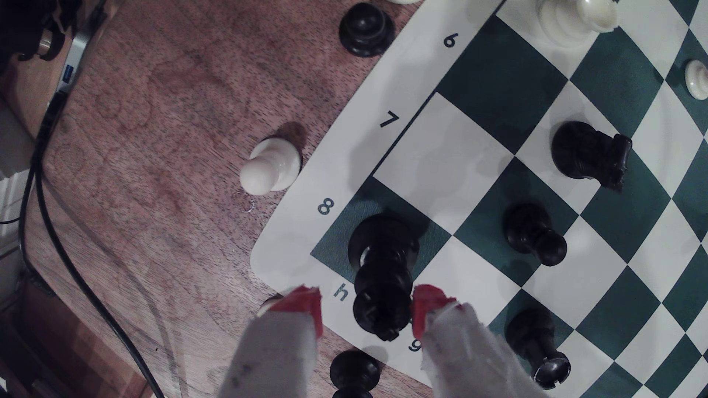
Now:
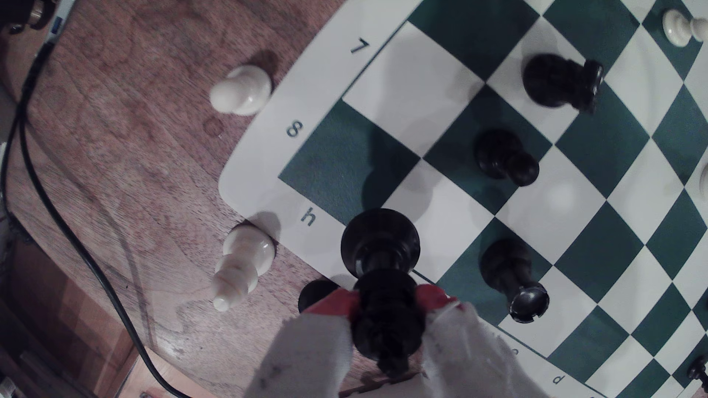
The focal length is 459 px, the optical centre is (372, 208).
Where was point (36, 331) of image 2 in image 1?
[49, 360]
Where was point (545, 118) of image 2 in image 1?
[572, 189]
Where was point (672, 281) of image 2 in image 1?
[685, 332]
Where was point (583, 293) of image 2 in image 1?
[601, 352]
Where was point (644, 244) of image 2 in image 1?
[661, 302]
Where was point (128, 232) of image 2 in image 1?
[157, 299]
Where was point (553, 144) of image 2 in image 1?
[579, 214]
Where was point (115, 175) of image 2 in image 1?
[142, 242]
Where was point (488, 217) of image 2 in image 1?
[515, 289]
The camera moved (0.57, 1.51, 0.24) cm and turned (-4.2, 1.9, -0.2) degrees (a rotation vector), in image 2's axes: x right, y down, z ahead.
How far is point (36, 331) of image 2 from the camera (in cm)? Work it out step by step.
Same point in image 1: (49, 360)
Lens distortion: too large to triangulate
Depth by eye ≈ 92.3 cm
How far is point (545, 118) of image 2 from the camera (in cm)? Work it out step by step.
Same point in image 1: (572, 189)
Lens distortion: too large to triangulate
Depth by eye ≈ 15.3 cm
